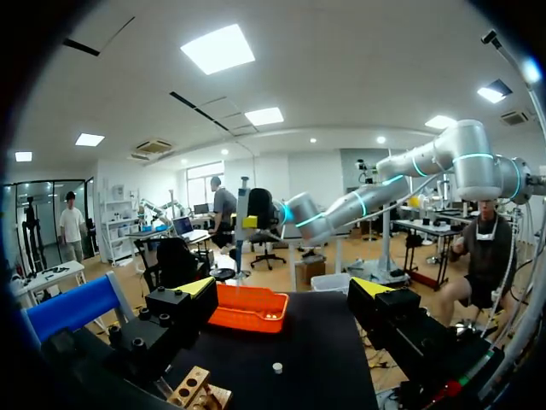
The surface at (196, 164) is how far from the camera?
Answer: I'd say 5445 millimetres.
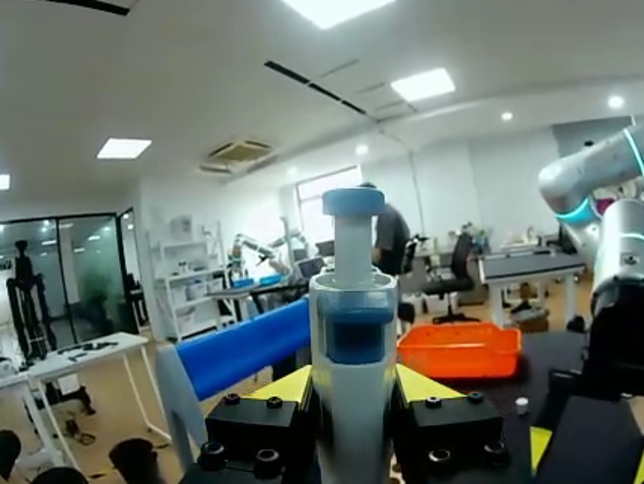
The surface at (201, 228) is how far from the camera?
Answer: I'd say 5147 millimetres.
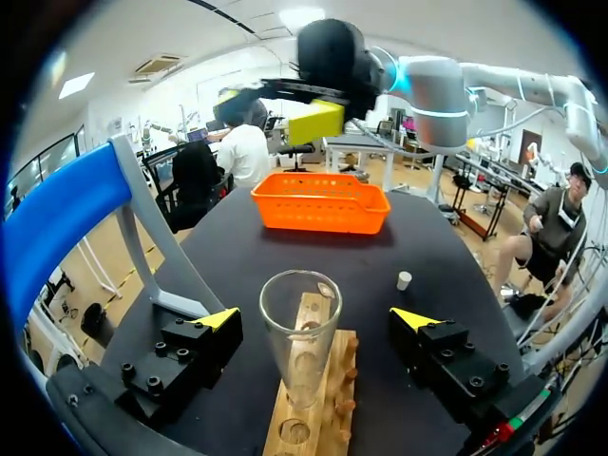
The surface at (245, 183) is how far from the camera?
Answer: I'd say 1487 millimetres.
